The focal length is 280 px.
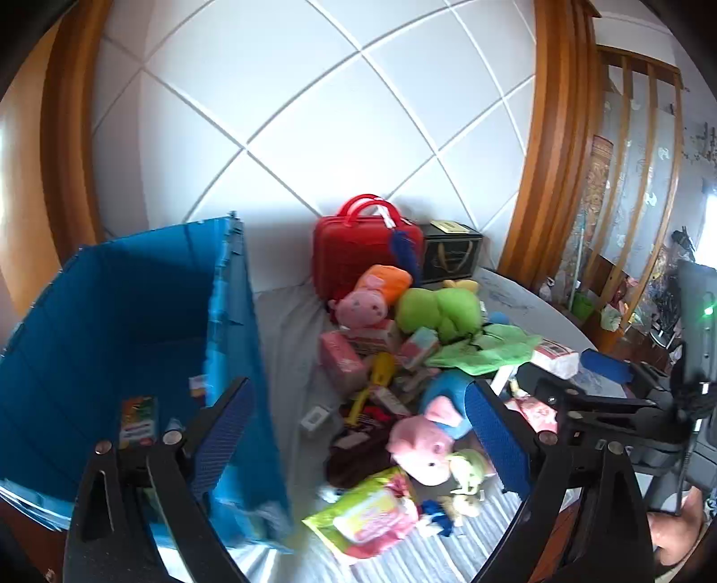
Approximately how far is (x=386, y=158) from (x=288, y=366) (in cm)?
63.3

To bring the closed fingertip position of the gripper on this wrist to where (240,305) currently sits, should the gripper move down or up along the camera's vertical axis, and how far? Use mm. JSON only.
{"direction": "up", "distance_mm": 31}

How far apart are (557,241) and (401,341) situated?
111.3 centimetres

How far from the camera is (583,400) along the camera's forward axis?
4.08 inches

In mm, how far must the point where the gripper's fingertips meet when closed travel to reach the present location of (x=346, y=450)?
290

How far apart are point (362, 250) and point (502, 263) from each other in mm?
767

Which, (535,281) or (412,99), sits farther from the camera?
(535,281)

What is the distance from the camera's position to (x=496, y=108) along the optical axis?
2.424 feet

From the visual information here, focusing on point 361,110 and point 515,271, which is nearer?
point 361,110

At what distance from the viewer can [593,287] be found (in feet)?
4.569

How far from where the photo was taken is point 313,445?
0.424m

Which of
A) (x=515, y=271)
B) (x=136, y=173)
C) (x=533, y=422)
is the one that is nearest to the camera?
(x=533, y=422)

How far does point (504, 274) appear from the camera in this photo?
110.3cm

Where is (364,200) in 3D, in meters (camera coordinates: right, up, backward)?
(0.019, 0.281, -0.725)

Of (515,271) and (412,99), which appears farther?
(515,271)

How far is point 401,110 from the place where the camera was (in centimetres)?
65.9

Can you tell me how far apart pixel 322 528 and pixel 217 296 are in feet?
1.086

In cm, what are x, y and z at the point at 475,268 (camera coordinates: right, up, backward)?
(48.3, 13.7, -105.7)

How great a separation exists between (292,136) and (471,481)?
824 mm

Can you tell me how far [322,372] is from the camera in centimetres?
56.3

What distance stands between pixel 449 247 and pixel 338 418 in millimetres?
648

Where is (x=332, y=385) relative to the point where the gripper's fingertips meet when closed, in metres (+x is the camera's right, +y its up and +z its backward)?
(-0.050, -0.133, -0.404)

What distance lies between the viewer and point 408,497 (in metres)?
0.331

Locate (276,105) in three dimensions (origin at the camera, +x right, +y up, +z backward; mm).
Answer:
(-203, 493, -538)

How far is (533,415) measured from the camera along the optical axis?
0.369 meters

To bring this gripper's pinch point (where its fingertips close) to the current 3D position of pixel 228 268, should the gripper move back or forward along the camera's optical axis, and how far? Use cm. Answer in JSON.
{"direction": "forward", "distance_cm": 19.3}

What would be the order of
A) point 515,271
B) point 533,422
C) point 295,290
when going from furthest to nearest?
point 515,271 > point 295,290 > point 533,422
